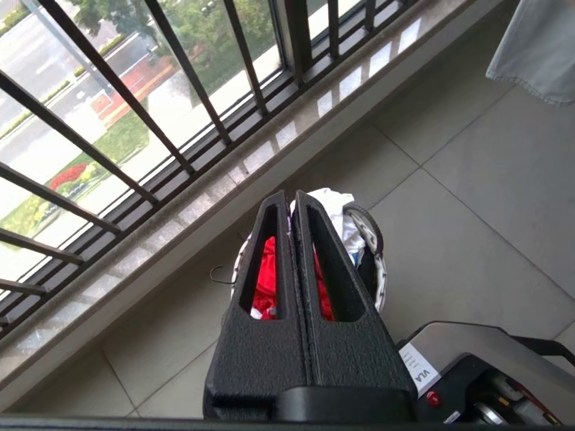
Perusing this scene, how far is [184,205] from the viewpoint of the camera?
1101 millimetres

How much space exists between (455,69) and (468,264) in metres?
0.680

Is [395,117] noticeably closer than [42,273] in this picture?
No

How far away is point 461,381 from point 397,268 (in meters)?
0.397

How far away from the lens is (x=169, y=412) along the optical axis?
3.949ft

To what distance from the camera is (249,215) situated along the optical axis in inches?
52.13

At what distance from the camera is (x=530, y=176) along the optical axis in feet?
4.258

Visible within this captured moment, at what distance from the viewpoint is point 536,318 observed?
1200mm

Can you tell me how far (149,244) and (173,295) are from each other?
0.291 meters

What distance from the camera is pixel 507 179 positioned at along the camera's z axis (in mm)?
1300

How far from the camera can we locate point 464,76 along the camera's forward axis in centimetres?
140.2

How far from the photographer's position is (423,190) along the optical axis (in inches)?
51.42

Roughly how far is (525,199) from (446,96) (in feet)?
1.393

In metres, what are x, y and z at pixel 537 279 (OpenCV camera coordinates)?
(0.745, 0.193, 1.227)

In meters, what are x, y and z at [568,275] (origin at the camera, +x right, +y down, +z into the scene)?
(0.828, 0.179, 1.221)

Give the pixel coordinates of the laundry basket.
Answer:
[380,263]

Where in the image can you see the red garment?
(263,282)
